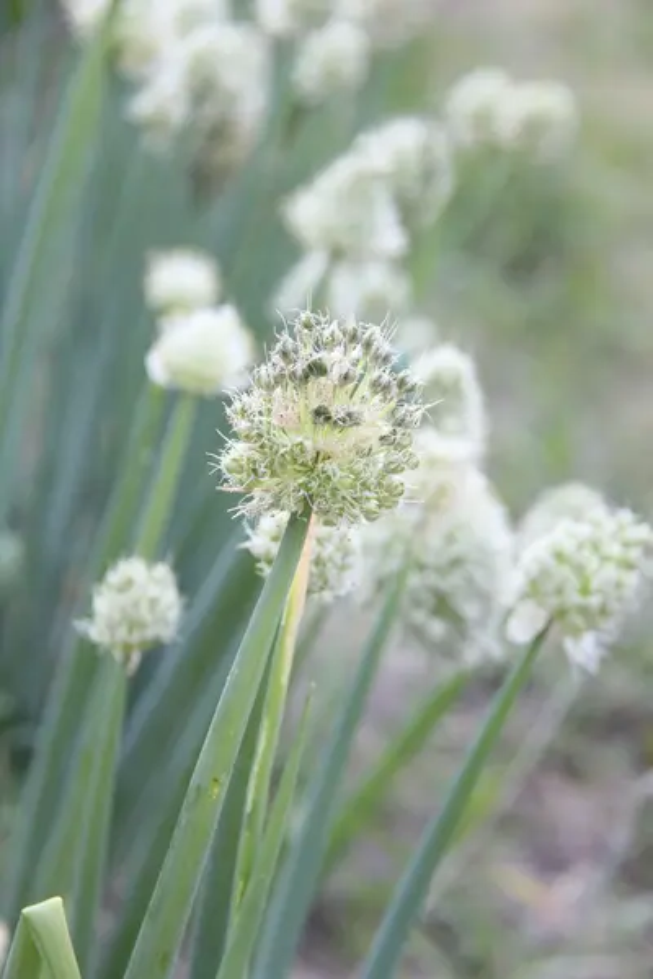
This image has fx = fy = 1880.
- What width must the gripper clear to close on the white florets @ x=324, y=425?
- 45 millimeters
- how long is the white flower cluster @ x=448, y=562 actually, not in the image
- 69 millimeters
- Say the depth of the white flower cluster @ x=448, y=562.
- 587 millimeters
- How wide do my fingers need to spread to hold the white flower cluster @ x=448, y=562?
- 46 millimeters
